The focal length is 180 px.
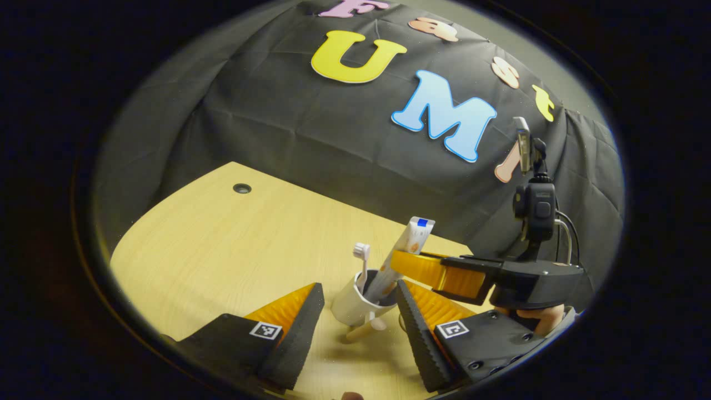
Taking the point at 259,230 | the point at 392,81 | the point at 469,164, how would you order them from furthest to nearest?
the point at 469,164 → the point at 392,81 → the point at 259,230

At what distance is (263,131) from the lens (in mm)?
604

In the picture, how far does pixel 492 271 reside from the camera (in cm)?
11.1

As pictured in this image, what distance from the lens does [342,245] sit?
0.467 metres

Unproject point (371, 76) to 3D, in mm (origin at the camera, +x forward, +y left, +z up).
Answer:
(514, -64, 553)

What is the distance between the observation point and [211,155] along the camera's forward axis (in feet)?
2.070

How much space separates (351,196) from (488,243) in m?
0.899

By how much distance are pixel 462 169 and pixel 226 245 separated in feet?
2.853

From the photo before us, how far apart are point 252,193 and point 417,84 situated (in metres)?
0.755

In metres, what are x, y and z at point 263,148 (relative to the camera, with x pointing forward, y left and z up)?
(0.634, 0.382, 0.258)

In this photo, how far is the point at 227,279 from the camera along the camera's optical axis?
8.98 inches

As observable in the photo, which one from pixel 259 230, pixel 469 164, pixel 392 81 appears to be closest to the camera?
pixel 259 230

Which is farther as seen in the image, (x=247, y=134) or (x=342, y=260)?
(x=247, y=134)

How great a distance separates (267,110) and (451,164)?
80.8 centimetres

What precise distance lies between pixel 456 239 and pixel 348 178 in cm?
67.4

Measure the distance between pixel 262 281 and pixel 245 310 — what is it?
3.13 inches

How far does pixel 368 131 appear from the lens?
0.614 meters

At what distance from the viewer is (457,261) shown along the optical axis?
0.143 meters

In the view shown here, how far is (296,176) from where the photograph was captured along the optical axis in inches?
27.13

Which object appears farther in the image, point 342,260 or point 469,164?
point 469,164

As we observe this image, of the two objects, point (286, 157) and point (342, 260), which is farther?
point (286, 157)

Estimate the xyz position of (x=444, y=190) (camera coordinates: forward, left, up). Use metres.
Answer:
(0.710, -0.393, 0.066)

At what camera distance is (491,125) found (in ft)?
1.839
